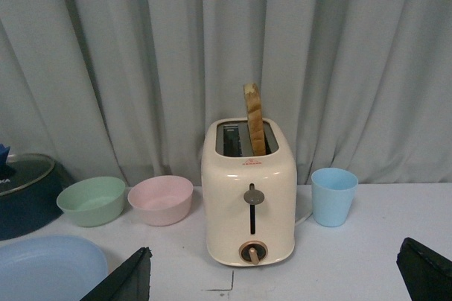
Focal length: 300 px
- the blue plate seen at (48, 272) L-R distance from jaws (mm; count right as positive): -285
- vertical aim offset for the blue plate seen at (48, 272), gripper frame (mm; use signs: + is up): -258
- the blue plate seen at (48, 272) forward separation from the jaw tips along the gripper's pointing direction (mm): 228
